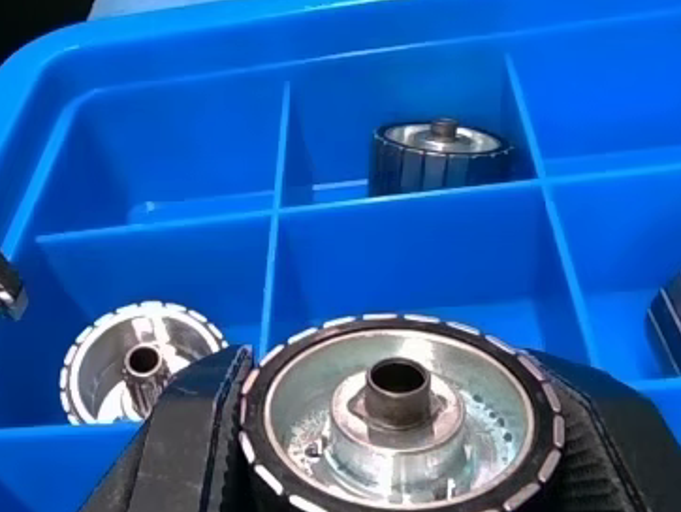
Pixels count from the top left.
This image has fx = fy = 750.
Prompt: How far into the scene is the spot at pixel <533, 496>, counting from the camera?
Response: 7.2 cm

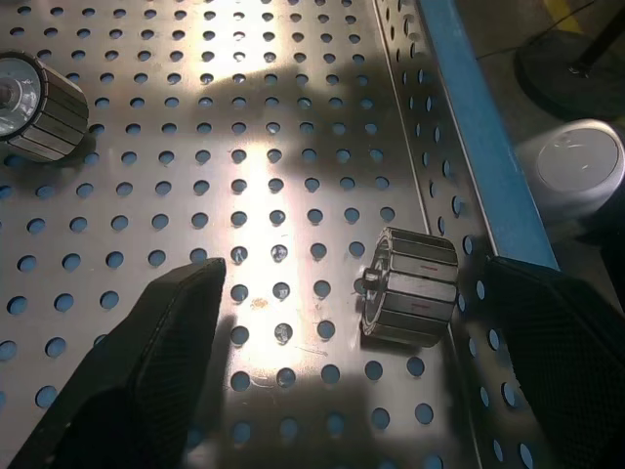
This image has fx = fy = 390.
Prompt: How far into the scene is the spot at pixel <271, 358>, counting from the camera?
Response: 13.1 cm

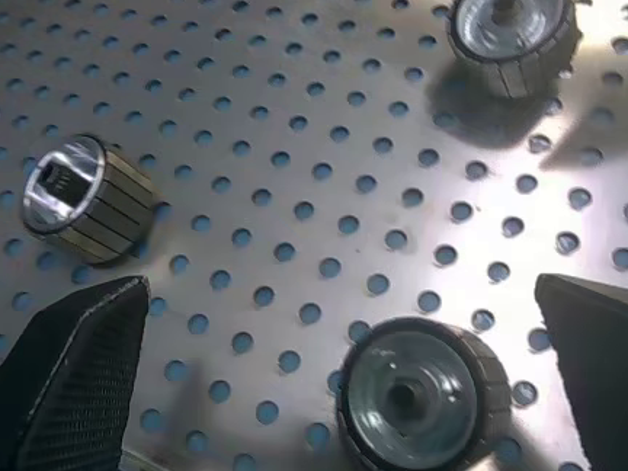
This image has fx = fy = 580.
Prompt: How far into the scene is the spot at pixel <624, 69>, counting from the camera?
Response: 18.8 cm

